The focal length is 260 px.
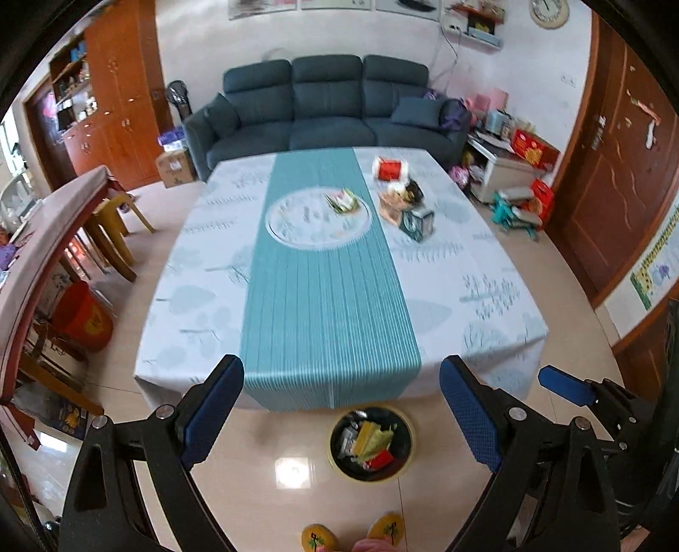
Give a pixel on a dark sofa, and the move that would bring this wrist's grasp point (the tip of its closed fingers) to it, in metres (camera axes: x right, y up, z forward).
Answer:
(327, 106), offset (-0.091, 1.494, 1.617)

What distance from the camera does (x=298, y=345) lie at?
32.3cm

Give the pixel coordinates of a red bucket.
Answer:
(85, 316)

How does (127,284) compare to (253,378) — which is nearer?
(253,378)

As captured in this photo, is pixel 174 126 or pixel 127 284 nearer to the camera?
pixel 127 284

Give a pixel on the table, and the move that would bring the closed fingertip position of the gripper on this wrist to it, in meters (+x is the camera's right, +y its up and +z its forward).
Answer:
(323, 293), offset (-0.022, 0.026, 0.243)

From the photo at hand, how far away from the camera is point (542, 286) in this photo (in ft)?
4.026

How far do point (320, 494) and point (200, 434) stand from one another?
88.3cm

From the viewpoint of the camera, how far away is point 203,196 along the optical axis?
557mm

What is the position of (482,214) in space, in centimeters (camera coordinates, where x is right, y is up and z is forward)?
(103.2, 52.2, 162.1)

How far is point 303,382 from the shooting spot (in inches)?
11.94

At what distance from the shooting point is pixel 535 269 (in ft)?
4.312

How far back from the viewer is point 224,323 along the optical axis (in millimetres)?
341

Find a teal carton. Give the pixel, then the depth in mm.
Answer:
(418, 223), 418 mm

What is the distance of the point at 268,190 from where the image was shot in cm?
55.5

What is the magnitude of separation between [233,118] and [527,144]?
2221 mm

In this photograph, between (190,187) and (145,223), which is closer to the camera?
(145,223)

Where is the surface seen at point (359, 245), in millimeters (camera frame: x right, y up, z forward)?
(35, 71, 438)

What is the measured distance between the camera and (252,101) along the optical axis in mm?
1625

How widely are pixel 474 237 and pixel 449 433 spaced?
73.4 centimetres

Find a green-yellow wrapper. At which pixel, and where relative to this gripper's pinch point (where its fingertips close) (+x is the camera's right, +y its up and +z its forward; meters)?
(342,200), offset (0.008, 0.213, 0.382)

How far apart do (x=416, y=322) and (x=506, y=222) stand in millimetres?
1661
